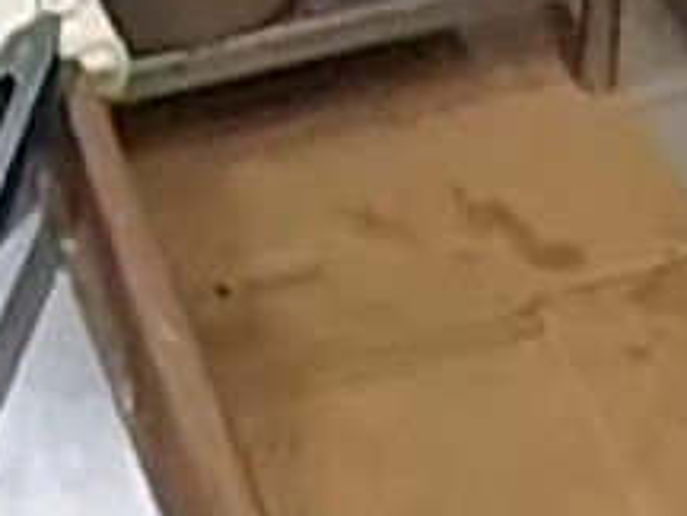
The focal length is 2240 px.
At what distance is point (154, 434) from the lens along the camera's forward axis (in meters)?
0.832

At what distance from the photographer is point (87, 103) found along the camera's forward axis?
944mm

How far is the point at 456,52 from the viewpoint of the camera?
7.106ft

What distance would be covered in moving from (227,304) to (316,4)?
28.1cm

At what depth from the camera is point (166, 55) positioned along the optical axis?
2032mm

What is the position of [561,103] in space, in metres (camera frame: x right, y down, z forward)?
(0.204, -0.144, 2.103)

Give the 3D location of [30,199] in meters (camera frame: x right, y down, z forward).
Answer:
(-0.129, -0.024, 0.928)

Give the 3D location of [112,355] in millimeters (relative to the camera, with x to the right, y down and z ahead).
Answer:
(-89, 37, 864)

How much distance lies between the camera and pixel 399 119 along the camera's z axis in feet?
7.030

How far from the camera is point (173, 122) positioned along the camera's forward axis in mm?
2061

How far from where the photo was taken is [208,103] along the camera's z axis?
208.3 centimetres

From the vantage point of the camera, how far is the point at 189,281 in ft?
6.678

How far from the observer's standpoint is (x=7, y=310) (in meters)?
0.879
